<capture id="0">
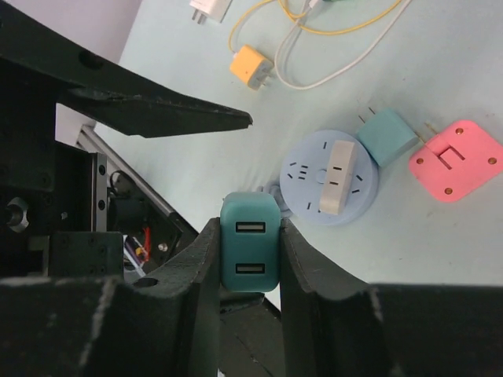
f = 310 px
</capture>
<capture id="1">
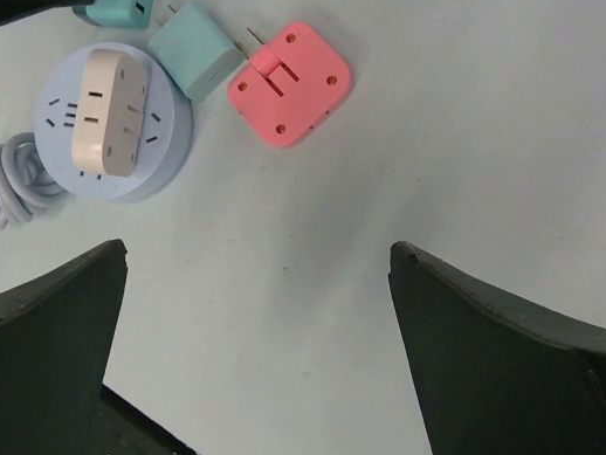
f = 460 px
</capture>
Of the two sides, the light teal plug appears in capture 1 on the left.
